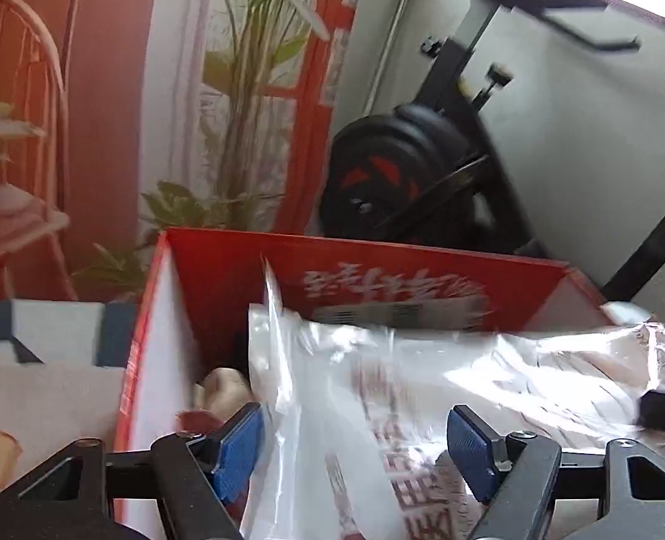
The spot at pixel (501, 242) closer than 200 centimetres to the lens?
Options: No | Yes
Yes
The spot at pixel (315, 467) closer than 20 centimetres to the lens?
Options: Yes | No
Yes
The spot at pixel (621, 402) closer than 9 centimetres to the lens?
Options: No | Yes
No
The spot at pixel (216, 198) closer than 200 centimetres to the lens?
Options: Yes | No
Yes
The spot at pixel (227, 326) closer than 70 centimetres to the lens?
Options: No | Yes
Yes
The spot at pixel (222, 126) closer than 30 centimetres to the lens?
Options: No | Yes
No
